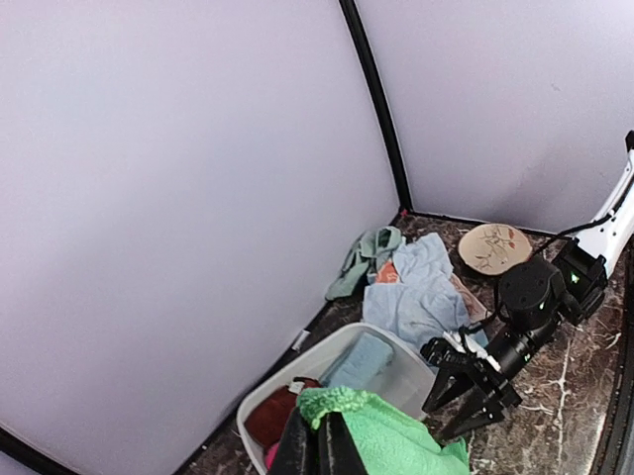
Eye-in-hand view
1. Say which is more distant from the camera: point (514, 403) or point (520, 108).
point (520, 108)
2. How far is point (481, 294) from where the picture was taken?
approximately 73.1 cm
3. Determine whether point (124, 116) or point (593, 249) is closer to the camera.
point (593, 249)
